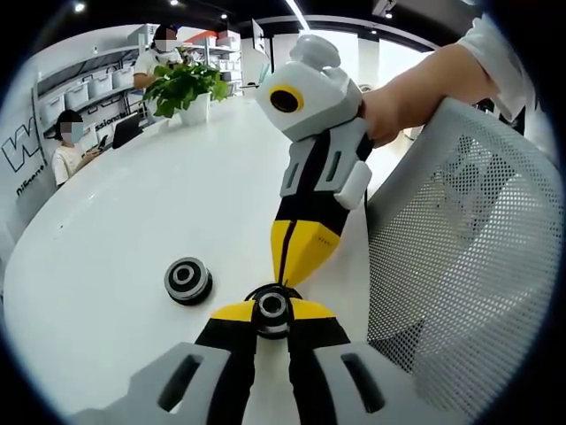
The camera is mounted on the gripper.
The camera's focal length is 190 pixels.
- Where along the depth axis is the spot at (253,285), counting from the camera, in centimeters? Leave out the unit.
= 15.4
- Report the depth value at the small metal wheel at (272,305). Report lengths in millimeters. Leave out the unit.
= 127
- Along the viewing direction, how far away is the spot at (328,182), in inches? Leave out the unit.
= 4.7
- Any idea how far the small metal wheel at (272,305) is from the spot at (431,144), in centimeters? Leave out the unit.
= 23.2
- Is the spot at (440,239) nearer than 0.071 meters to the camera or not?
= Nope
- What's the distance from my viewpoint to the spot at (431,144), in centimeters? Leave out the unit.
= 15.1
